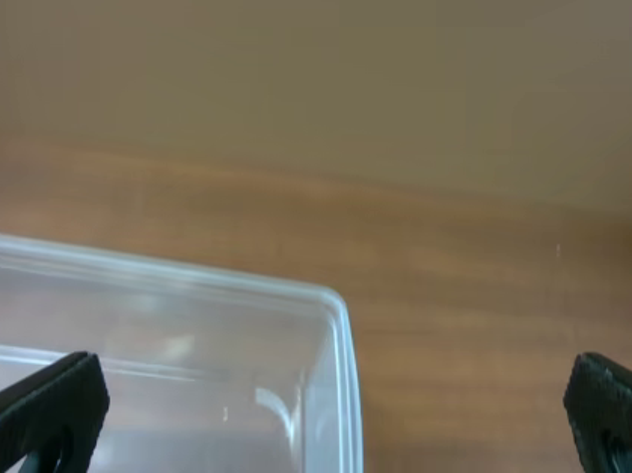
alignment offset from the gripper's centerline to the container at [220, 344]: 9.1 cm left / 18.7 cm down
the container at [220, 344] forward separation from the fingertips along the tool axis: 21.5 cm
